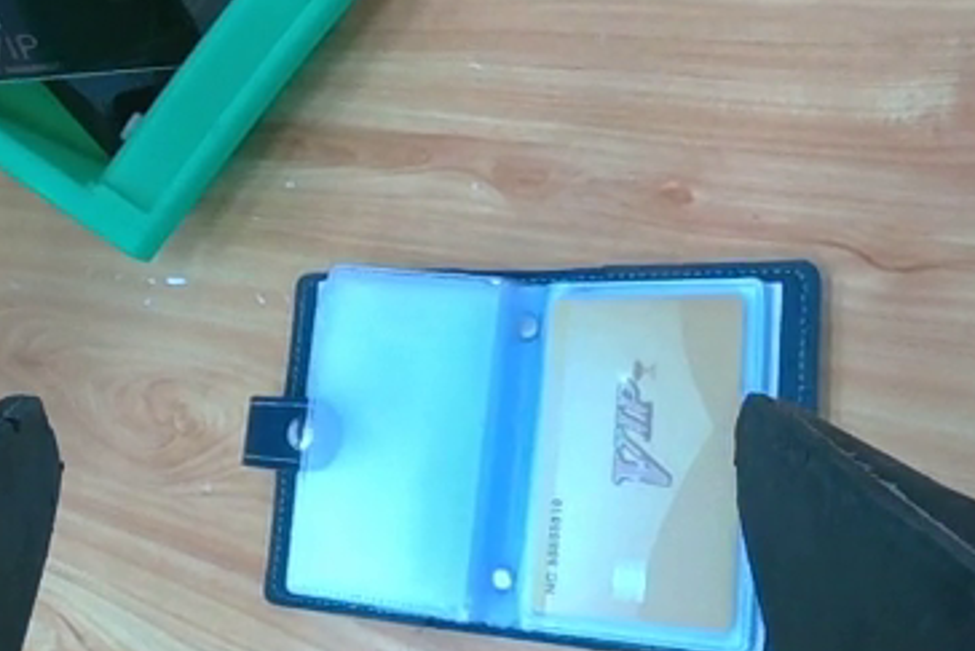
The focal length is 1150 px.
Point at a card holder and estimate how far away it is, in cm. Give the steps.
Pixel: (494, 440)
Endpoints: (504, 633), (549, 274)
Size in pixels = sqrt((549 - 504)**2 + (633 - 274)**2) = 362 px
Physical size ~ 10.0 cm
Depth = focal length * physical size / size in pixels = 1150 * 10.0 / 362 = 31.8 cm
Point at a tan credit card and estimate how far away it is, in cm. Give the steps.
Pixel: (636, 534)
Endpoints: (632, 623), (639, 297)
Size in pixels = sqrt((639 - 632)**2 + (623 - 297)**2) = 326 px
Physical size ~ 8.6 cm
Depth = focal length * physical size / size in pixels = 1150 * 8.6 / 326 = 30.3 cm
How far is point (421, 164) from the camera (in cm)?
36.8
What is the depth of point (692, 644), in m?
0.283
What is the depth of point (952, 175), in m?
0.290
